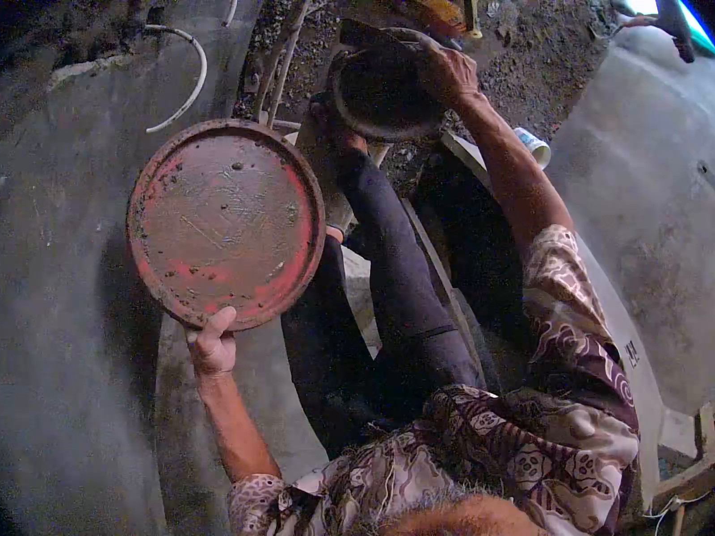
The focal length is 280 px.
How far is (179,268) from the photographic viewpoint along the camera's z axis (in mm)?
301

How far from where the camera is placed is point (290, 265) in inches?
16.47

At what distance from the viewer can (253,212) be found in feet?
1.240

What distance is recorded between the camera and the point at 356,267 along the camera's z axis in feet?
1.623

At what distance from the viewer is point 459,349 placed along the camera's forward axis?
1.326 feet

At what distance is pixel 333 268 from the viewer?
527 mm

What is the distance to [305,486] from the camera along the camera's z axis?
22.4 centimetres
